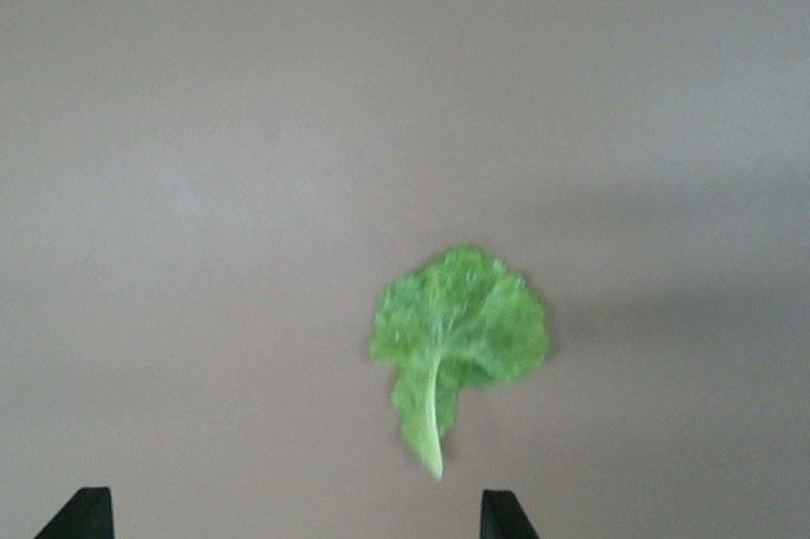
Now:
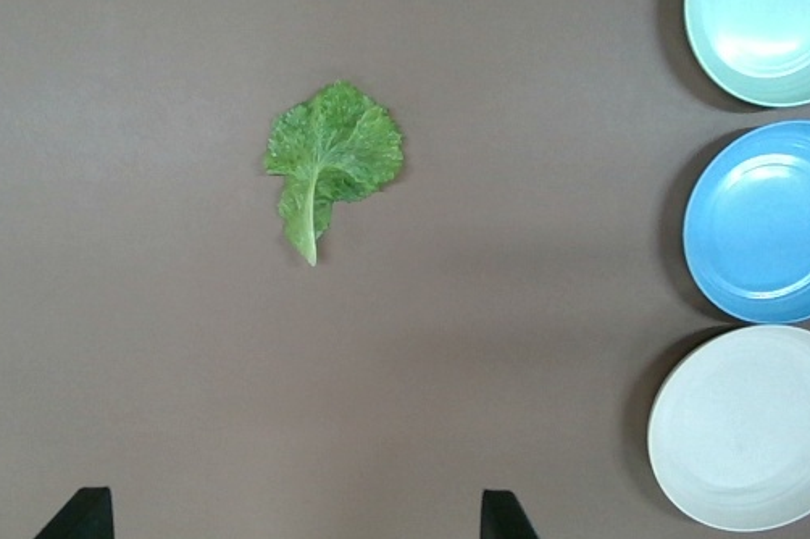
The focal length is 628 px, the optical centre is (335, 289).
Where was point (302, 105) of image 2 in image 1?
[415, 275]
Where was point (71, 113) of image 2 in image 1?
[144, 296]
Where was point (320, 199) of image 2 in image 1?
[443, 389]
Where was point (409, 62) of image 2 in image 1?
[551, 214]
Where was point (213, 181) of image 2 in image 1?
[310, 369]
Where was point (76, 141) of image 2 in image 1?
[150, 327]
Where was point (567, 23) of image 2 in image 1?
[772, 148]
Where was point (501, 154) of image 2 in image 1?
[682, 323]
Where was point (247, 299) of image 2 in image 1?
[356, 506]
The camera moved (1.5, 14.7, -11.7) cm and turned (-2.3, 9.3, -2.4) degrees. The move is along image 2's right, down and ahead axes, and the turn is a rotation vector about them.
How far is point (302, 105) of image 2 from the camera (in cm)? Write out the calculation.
In image 1: (415, 275)
Lens distortion: small
Corrected for the turn = (415, 275) rotated by (2.3, -9.3, 2.4) degrees = (314, 251)
Shift in y = 251 - 105 = 146 px
Pixels from centre = 251 - 289 = -38 px
Depth = (focal length × move down - pixels from centre × move ahead) / shift = (628 × 14.7 - (-38) × (-11.7)) / 146 = (9231.6 - 444.6) / 146 = 8787 / 146 = 60.2 cm
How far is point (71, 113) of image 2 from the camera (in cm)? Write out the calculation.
In image 1: (144, 296)
Lens distortion: small
Corrected for the turn = (144, 296) rotated by (2.3, -9.3, 2.4) degrees = (26, 260)
Shift in y = 260 - 113 = 147 px
Pixels from centre = 260 - 289 = -29 px
Depth = (focal length × move down - pixels from centre × move ahead) / shift = (628 × 14.7 - (-29) × (-11.7)) / 147 = (9231.6 - 339.3) / 147 = 8892.3 / 147 = 60.5 cm
